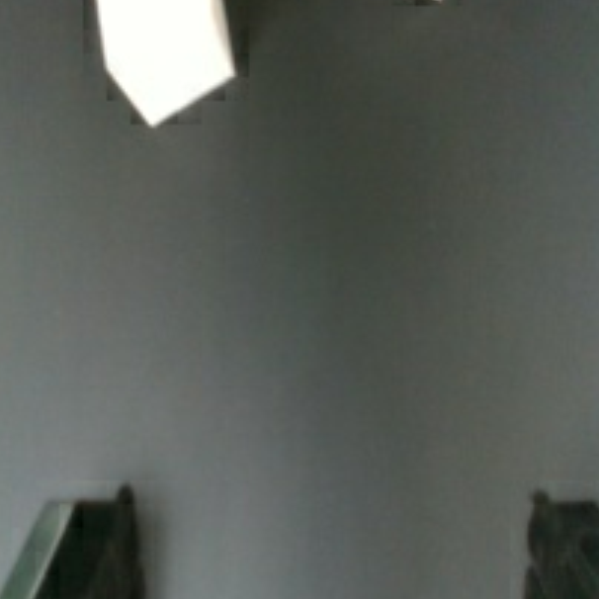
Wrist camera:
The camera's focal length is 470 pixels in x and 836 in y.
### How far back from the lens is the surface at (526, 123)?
approximately 150 mm

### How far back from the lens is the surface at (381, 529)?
approximately 148 mm

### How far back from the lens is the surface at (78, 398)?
approximately 161 mm

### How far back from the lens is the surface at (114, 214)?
approximately 163 mm

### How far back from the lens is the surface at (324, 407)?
approximately 152 mm

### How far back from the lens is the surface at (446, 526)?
approximately 146 mm

